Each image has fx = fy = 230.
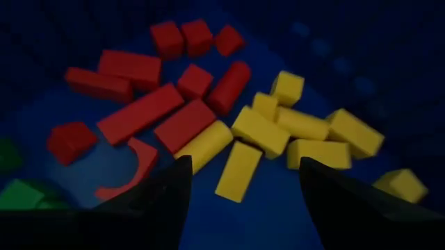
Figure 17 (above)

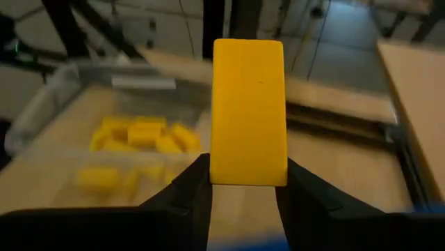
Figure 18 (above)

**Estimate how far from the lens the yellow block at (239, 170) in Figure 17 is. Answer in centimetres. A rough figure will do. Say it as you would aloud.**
twenty-four centimetres

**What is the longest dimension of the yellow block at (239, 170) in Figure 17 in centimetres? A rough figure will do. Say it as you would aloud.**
six centimetres

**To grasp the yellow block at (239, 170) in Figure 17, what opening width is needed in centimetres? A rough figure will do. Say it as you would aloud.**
three centimetres

